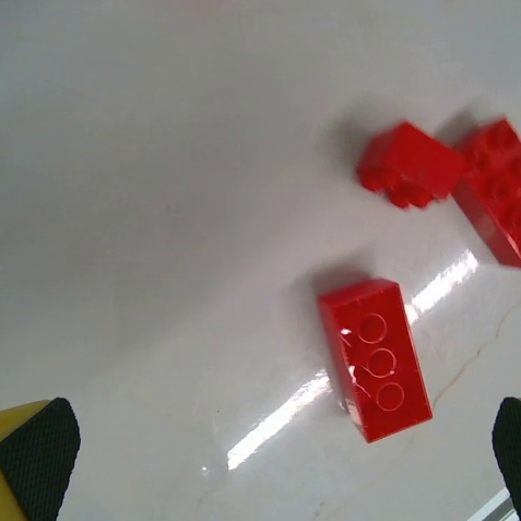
### Which is horizontally closer to the right edge of the image, the square red plastic brick at (405, 164) or the studded bright red plastic brick at (518, 213)?
(A) the studded bright red plastic brick
(B) the square red plastic brick
(A)

### Could a small rightward step, from the camera's view, help line the gripper up with the square red plastic brick at (405, 164)?
(A) no
(B) yes
(B)

